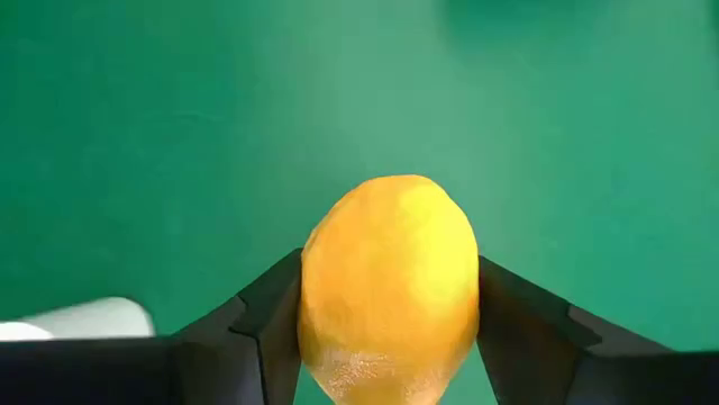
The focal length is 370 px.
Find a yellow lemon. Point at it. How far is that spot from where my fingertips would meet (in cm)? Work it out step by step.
Where the fingertips would meet: at (396, 266), depth ~ 10.9 cm
Yellow lemon: at (388, 324), depth ~ 7.5 cm
Ahead = object depth - fingertip depth = 7.5 - 10.9 = -3.4 cm
Right of the fingertips ~ -0.5 cm
Down from the fingertips ~ 0.6 cm
Total distance = sqrt(ahead**2 + right**2 + down**2) = sqrt((-3.4)**2 + (-0.5)**2 + 0.6**2) = 3.5 cm
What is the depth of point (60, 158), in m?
0.254
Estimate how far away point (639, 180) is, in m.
0.246
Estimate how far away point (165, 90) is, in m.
0.253
